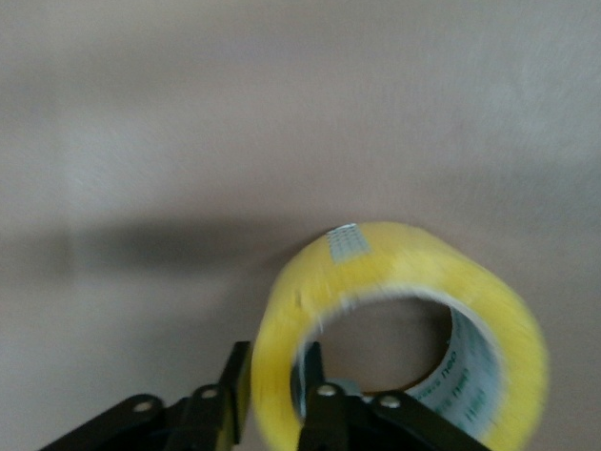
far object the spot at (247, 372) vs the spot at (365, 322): The spot at (365, 322).
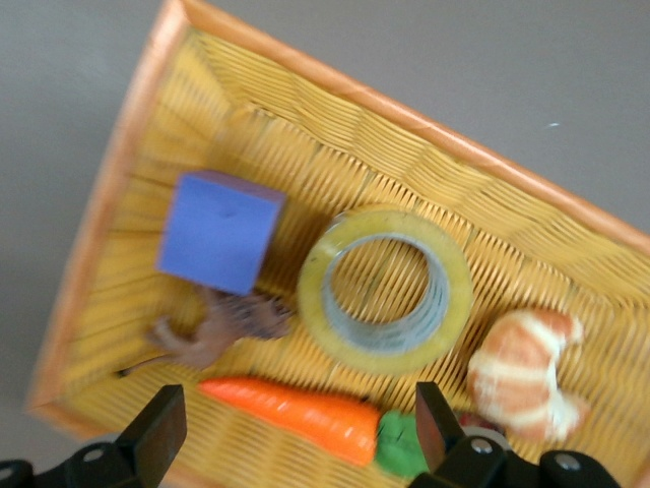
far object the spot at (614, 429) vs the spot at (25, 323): The spot at (25, 323).
